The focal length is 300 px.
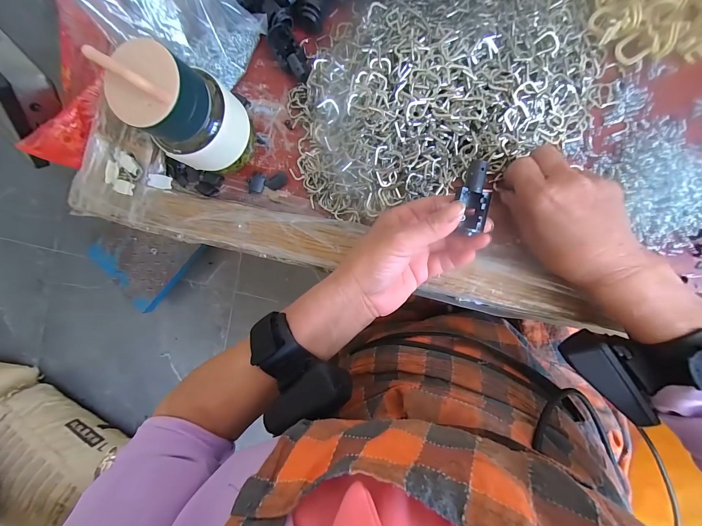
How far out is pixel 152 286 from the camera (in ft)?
3.542

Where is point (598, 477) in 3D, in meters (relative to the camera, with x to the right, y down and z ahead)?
(0.191, 0.165, 0.233)

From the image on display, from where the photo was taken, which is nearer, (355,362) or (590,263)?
(590,263)

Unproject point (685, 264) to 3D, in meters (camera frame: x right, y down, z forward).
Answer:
(0.281, 0.001, 0.254)

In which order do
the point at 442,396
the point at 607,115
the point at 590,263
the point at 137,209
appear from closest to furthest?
the point at 590,263, the point at 442,396, the point at 607,115, the point at 137,209

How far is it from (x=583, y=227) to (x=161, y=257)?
47.13 inches

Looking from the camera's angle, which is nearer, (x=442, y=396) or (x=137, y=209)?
(x=442, y=396)

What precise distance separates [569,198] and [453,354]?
0.556 ft

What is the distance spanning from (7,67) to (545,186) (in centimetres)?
69.3

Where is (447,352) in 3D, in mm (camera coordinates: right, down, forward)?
(96, 89, 300)

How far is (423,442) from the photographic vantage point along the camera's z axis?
0.156 m

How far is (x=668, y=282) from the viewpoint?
0.191 metres

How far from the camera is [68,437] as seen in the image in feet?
3.568

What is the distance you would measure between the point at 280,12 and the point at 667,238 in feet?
1.329

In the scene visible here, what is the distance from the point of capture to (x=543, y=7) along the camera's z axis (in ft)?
0.865

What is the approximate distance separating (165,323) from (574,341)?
1.414m

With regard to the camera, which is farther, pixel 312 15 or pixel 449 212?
pixel 312 15

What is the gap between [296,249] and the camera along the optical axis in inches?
11.61

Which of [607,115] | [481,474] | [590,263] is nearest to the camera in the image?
[481,474]

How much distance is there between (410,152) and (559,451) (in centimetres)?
26.8

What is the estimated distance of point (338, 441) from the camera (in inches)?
6.47

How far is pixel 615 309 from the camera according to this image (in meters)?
0.202

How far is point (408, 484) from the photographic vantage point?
12.2 cm
